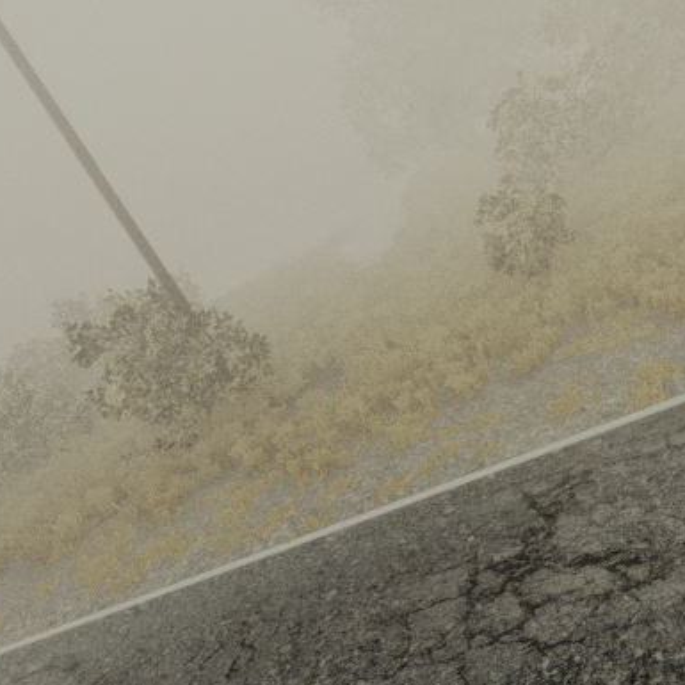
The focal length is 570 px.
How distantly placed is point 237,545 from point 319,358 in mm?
6433

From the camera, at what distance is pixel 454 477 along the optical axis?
23.1 feet

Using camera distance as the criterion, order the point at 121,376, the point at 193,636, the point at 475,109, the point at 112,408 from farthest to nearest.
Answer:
the point at 475,109
the point at 112,408
the point at 121,376
the point at 193,636

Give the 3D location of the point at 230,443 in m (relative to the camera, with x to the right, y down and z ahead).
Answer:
(-2.12, 2.02, 11.65)

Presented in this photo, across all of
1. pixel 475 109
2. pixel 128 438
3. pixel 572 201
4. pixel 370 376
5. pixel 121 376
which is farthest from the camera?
pixel 475 109

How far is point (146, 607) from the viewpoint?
798 centimetres

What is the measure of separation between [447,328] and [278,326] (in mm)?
8875

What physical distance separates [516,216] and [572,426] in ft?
19.9

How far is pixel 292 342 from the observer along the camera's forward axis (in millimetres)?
15887

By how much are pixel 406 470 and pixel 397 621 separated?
9.13 feet

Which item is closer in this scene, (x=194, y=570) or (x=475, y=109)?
(x=194, y=570)

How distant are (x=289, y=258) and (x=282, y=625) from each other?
98.8 ft

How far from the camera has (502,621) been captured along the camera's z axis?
456cm

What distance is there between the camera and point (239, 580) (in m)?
7.35

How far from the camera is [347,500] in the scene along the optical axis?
7.96 m

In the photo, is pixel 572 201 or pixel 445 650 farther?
pixel 572 201

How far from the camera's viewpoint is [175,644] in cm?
683

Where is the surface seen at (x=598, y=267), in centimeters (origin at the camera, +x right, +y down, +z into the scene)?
(483, -140, 1014)

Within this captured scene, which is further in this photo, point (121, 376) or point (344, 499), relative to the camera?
point (121, 376)

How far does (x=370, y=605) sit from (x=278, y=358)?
9.93 metres

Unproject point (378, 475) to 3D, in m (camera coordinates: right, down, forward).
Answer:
(0.54, 1.92, 8.13)

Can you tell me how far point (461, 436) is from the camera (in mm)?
7861
